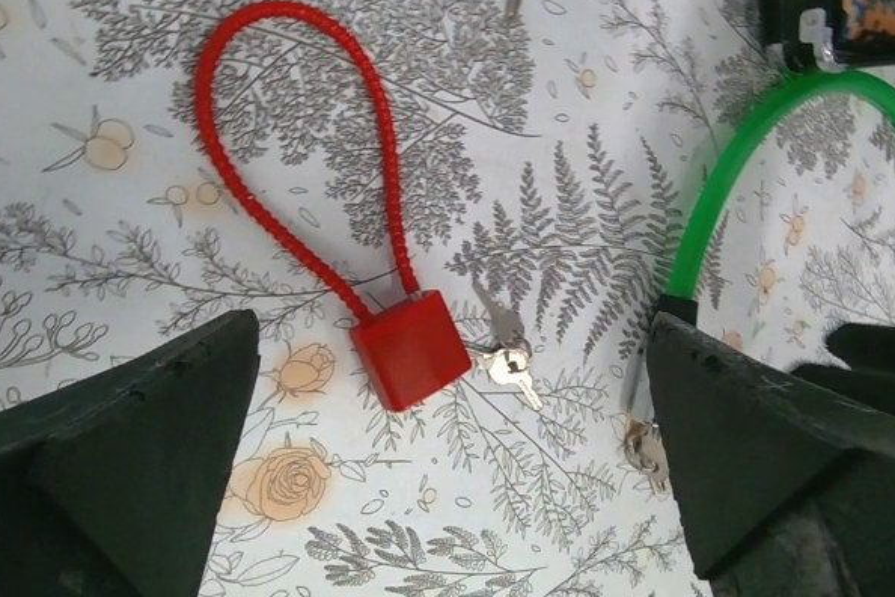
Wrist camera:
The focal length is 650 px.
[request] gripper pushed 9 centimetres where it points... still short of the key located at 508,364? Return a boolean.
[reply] false
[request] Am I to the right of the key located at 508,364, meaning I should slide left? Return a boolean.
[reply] false
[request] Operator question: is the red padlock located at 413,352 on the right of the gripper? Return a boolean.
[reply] false
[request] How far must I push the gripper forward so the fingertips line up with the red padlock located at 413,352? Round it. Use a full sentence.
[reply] Only counting the approach direction, the red padlock located at 413,352 is forward of the fingertip plane by 0.03 metres.
